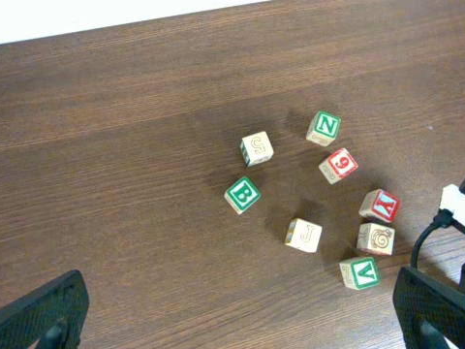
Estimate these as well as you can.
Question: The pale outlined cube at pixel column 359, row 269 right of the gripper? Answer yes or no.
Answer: Yes

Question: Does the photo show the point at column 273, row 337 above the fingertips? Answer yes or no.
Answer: No

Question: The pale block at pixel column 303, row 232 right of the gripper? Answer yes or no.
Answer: Yes

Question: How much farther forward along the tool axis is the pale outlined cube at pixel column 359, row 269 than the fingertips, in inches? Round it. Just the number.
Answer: 8

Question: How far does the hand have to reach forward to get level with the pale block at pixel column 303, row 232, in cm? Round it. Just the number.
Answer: 22

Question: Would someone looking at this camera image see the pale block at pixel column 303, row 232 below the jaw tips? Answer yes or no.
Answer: No

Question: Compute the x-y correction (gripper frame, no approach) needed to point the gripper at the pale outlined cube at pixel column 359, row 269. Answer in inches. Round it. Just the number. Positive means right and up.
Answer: 5, -7

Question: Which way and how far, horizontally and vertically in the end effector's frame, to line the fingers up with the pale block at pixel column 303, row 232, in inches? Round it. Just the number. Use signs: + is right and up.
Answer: 3, -6

